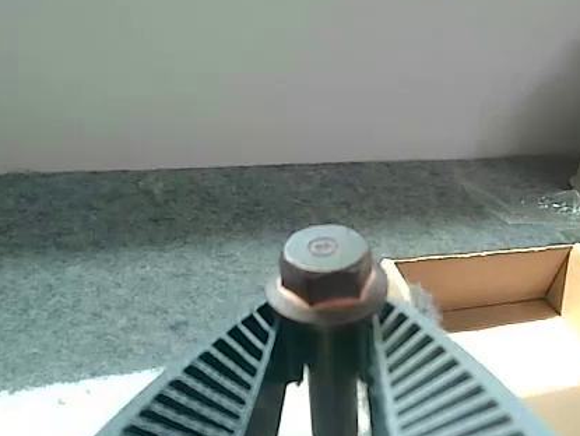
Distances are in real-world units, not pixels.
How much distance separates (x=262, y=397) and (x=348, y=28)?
1.462 ft

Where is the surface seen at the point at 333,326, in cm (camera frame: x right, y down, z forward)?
(0.8, 1.9, 11.2)

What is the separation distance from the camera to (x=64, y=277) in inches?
16.14

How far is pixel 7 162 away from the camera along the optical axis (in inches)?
18.62

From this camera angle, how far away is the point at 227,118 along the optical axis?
51.5 cm

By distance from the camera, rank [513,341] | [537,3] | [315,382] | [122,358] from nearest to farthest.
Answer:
[315,382] < [122,358] < [513,341] < [537,3]

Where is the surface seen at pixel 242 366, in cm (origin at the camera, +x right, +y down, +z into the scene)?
(-0.8, 2.6, 11.0)

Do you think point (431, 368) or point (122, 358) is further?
point (122, 358)

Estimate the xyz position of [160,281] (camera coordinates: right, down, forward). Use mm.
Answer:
(-85, 42, 422)

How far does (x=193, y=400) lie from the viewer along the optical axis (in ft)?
0.327

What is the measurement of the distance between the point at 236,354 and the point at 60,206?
0.400m

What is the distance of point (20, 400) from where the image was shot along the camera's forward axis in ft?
1.065

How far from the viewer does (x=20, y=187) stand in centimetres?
48.7

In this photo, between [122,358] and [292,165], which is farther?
[292,165]

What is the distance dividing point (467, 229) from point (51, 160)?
349 mm

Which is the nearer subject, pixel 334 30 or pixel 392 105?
pixel 334 30

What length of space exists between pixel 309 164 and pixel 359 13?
0.527 ft

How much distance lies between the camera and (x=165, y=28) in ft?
1.511

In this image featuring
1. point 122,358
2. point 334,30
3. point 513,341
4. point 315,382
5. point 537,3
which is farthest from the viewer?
point 537,3

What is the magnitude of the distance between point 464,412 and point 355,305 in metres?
0.030

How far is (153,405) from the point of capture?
0.097 meters

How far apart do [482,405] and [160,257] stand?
0.374 m

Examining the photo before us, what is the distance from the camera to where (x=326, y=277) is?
0.111 meters
